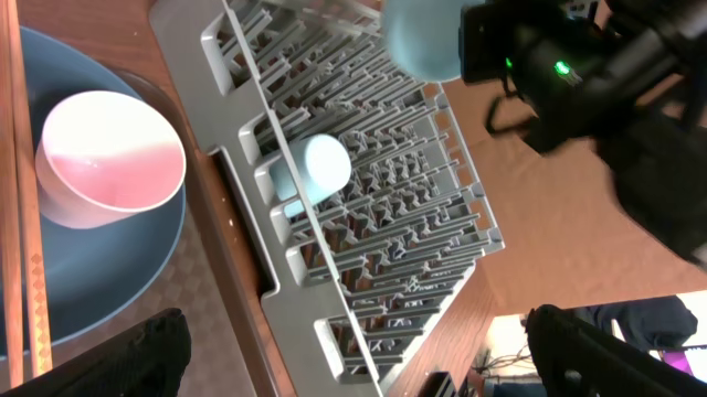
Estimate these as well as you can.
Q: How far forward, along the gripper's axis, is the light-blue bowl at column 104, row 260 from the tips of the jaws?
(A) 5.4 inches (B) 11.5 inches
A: A
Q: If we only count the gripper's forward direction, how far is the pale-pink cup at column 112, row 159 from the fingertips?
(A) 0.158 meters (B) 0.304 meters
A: A
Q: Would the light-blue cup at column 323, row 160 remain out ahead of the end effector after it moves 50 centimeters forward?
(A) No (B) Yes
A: A
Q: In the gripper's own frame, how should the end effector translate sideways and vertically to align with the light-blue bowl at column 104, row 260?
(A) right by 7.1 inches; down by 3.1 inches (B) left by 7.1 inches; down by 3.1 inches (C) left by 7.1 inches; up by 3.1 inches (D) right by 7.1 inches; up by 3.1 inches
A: B
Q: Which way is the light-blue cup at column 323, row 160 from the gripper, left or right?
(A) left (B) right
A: A
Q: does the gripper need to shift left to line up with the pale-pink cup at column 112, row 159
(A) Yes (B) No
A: A
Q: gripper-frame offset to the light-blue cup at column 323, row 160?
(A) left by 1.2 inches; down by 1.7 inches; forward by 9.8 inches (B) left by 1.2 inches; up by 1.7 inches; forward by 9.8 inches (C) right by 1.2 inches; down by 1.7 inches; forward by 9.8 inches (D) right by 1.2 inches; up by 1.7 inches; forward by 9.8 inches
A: A
